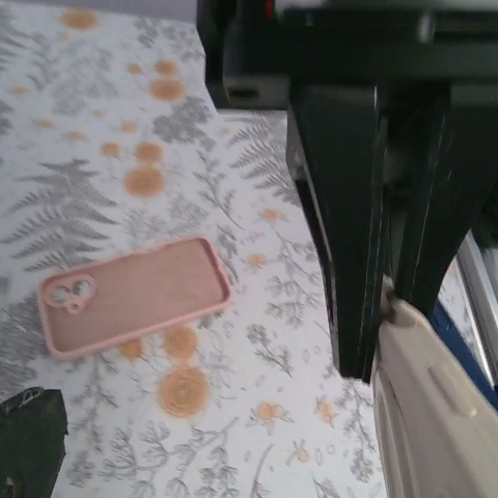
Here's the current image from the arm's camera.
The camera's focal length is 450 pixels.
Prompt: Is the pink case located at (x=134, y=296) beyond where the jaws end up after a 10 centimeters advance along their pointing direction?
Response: yes

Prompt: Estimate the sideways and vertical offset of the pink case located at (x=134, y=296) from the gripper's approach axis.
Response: left by 4.6 inches / down by 5.0 inches

